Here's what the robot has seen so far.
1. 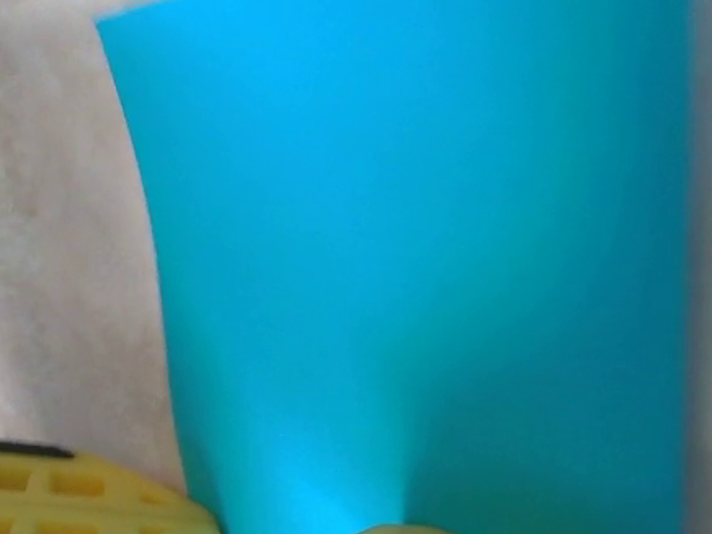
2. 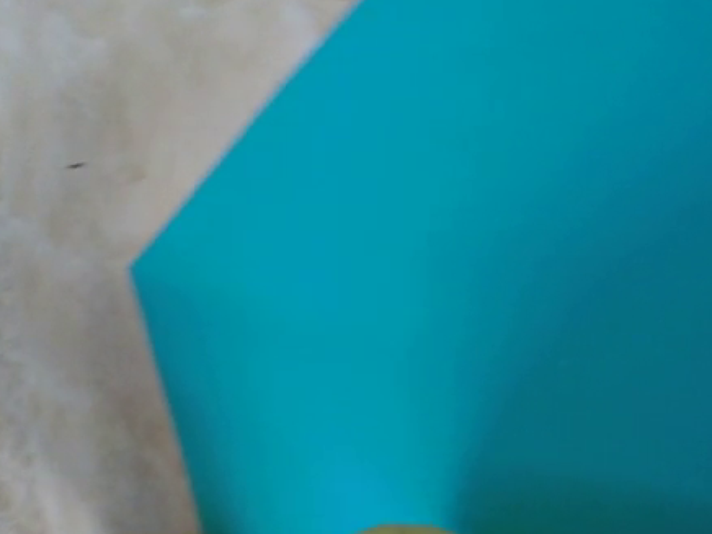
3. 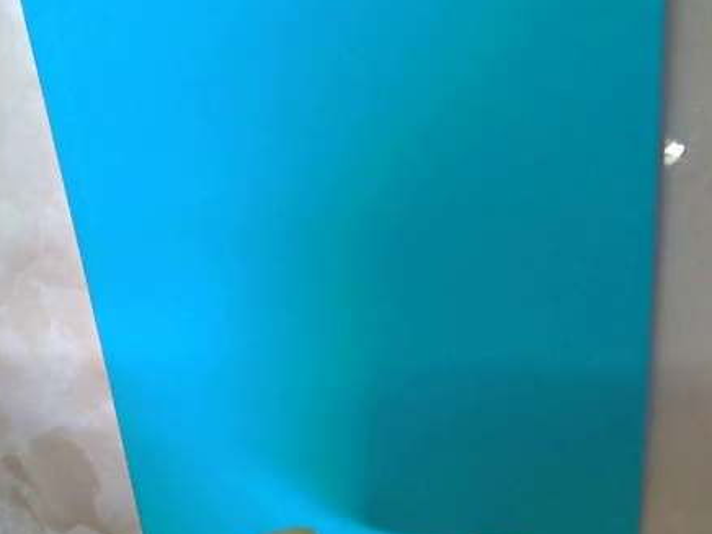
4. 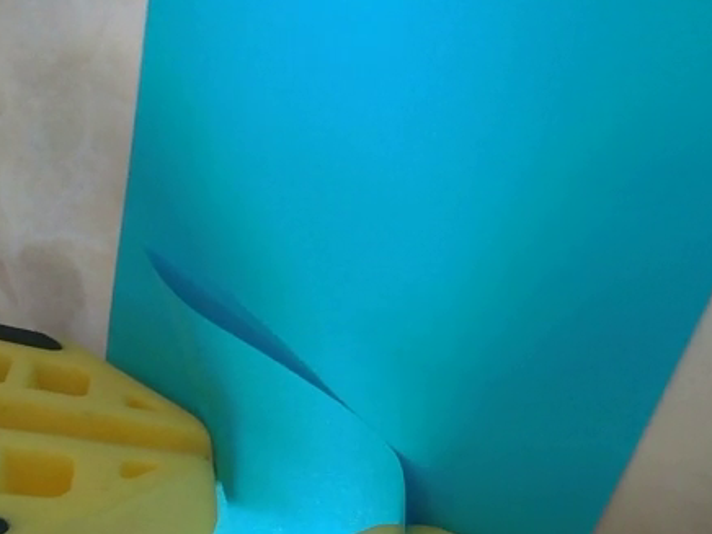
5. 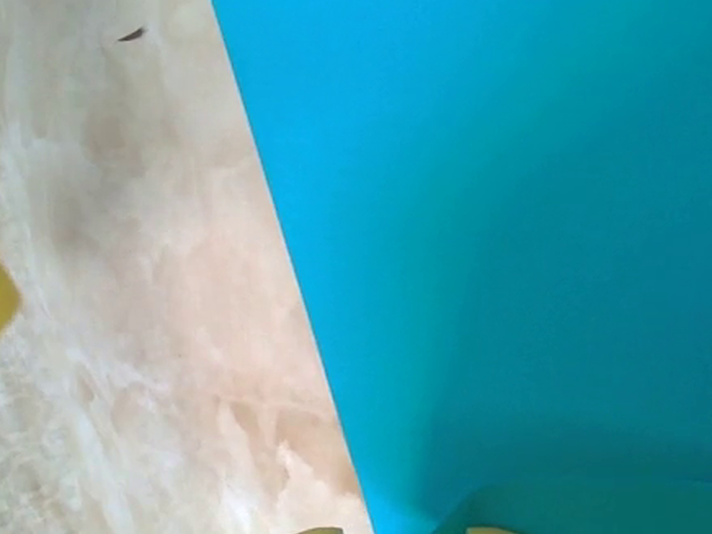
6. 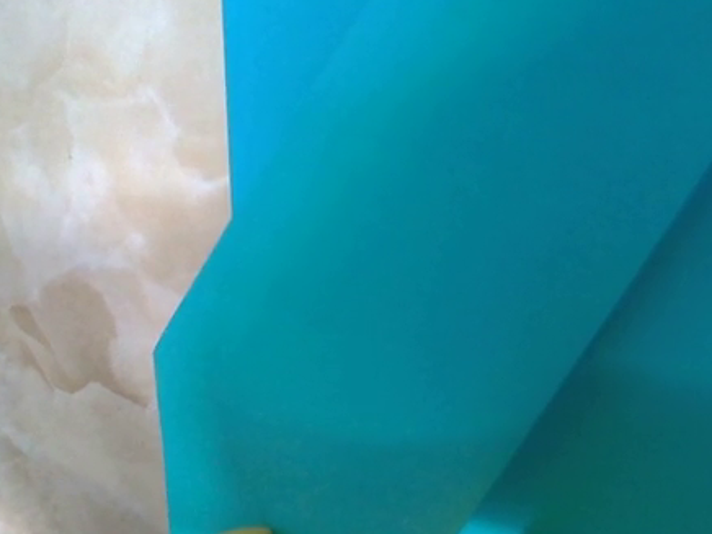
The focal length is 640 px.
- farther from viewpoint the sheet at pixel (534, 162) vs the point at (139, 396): point at (139, 396)
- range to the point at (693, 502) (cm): 6.5
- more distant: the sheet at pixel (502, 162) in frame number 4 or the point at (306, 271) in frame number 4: point at (306, 271) in frame number 4
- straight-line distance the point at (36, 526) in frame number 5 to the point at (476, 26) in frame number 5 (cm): 30.6
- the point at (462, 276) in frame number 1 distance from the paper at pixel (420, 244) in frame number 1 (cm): 0.7
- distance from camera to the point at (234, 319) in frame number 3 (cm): 10.2
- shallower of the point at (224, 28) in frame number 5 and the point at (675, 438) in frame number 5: point at (675, 438) in frame number 5
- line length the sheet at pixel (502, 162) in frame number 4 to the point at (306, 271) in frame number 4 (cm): 3.6
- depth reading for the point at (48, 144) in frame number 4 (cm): 13.7
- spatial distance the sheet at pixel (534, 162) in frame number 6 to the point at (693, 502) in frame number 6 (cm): 4.1
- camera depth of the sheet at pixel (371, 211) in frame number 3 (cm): 8.3
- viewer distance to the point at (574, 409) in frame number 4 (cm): 7.8
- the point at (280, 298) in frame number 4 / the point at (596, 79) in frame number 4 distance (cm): 5.8
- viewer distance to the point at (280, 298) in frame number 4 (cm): 10.5
